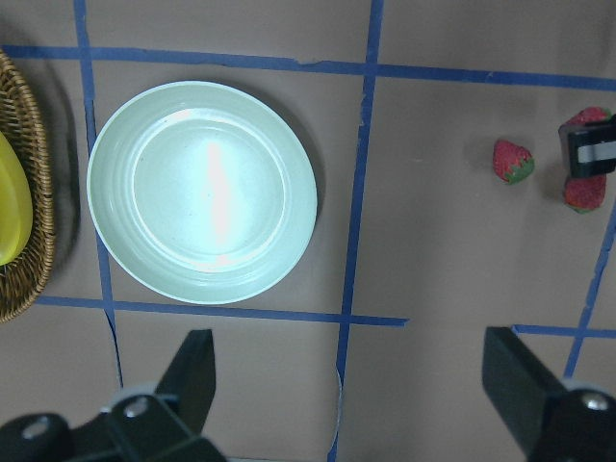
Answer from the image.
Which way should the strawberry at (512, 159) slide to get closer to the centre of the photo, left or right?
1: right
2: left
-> 2
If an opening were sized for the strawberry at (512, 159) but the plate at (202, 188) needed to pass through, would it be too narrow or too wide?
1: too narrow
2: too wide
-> 1
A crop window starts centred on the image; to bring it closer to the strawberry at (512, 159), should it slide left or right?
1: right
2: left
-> 1
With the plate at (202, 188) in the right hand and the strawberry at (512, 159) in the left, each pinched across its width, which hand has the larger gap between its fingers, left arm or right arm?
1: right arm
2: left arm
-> 1
